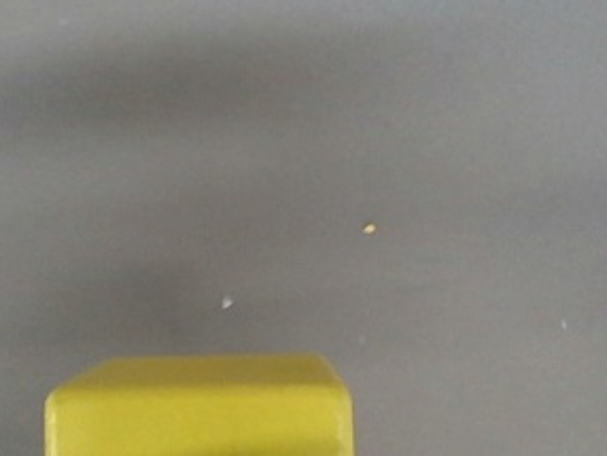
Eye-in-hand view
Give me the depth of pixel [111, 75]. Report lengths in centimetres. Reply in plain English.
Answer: Measured from the camera, pixel [111, 75] is 28.6 cm away.
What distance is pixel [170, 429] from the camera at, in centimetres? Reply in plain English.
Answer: Pixel [170, 429] has a depth from the camera of 13.0 cm.
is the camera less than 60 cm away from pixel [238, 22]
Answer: Yes.
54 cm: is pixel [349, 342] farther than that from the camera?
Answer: No.
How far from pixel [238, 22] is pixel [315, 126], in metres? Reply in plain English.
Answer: Measured point to point, pixel [315, 126] and pixel [238, 22] are 0.045 m apart.
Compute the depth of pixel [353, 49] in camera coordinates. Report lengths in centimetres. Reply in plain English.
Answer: The z-distance from the camera to pixel [353, 49] is 28.2 cm.
